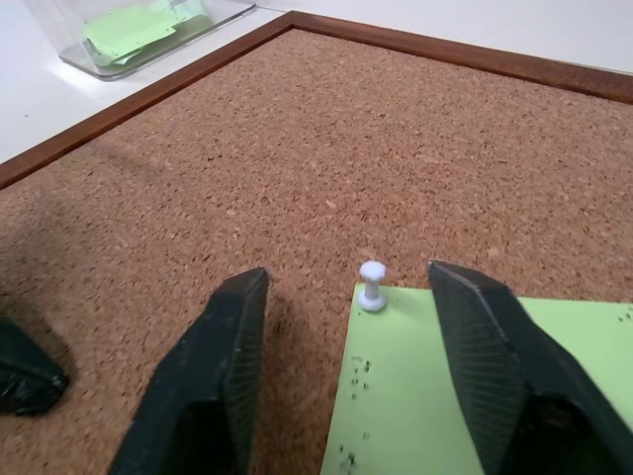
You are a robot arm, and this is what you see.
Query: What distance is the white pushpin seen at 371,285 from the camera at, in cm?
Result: 9.9 centimetres
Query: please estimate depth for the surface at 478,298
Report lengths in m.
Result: 0.079 metres
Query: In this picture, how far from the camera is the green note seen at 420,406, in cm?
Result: 8.6 centimetres
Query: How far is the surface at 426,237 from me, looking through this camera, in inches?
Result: 4.7 inches
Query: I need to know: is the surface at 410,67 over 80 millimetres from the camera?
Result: yes
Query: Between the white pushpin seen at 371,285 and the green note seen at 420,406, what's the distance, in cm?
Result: 3.0 centimetres
